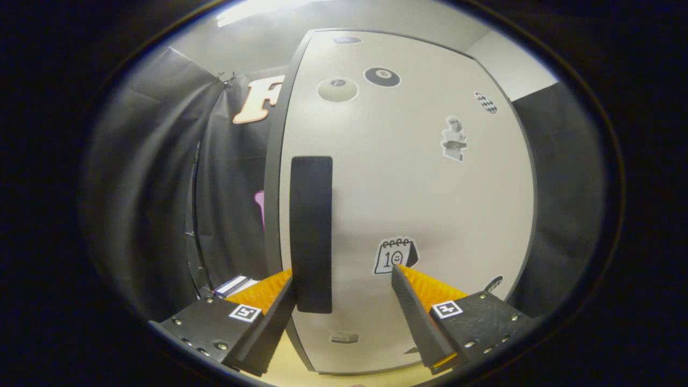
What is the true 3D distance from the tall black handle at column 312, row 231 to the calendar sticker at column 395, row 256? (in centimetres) 8.8cm
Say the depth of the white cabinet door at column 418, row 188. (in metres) 0.155m
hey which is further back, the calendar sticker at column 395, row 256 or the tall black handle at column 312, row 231 the calendar sticker
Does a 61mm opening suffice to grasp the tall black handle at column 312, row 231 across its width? yes
